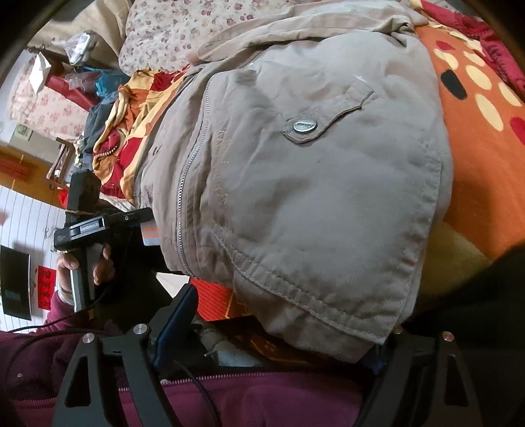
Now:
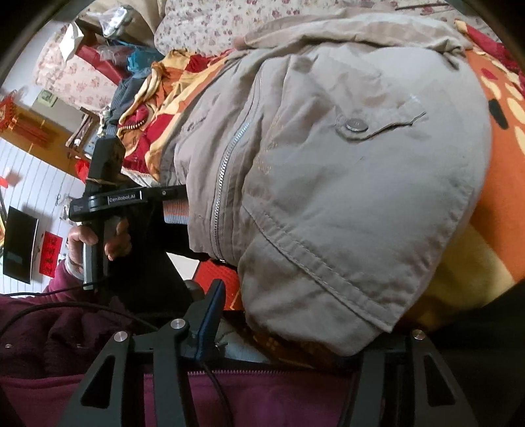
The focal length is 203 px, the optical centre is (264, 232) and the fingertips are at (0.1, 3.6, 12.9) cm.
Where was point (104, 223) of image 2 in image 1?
[86, 250]
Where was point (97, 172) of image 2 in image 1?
[74, 204]
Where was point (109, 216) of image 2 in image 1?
[91, 243]
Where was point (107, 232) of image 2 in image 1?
[90, 258]
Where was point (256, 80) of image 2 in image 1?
[204, 98]
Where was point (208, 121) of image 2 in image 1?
[165, 146]
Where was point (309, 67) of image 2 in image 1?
[253, 77]
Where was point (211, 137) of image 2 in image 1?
[168, 162]
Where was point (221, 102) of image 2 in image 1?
[175, 125]
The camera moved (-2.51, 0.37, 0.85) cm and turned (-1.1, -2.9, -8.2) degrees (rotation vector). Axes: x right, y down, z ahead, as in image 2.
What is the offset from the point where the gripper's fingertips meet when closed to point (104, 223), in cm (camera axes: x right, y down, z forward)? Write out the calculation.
In image 1: (86, 250)
Lens distortion: too large to triangulate
Estimated depth ≈ 20.0 cm
Right of the camera ≈ -20.5 cm
Down from the camera ≈ -1.1 cm
Offset = (right, down, depth) − fingertips = (-20.5, -1.1, 20.0) − (0.1, 3.6, 12.9) = (-20.6, -4.7, 7.1) cm
Would closing now pinch that exact spot? no
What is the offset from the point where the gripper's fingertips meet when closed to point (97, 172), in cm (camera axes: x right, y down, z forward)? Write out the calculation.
In image 1: (74, 204)
Lens distortion: too large to triangulate
Estimated depth ≈ 17.8 cm
Right of the camera ≈ -20.6 cm
Down from the camera ≈ -7.4 cm
Offset = (right, down, depth) − fingertips = (-20.6, -7.4, 17.8) − (0.1, 3.6, 12.9) = (-20.7, -11.0, 4.9) cm
Would closing now pinch that exact spot? no
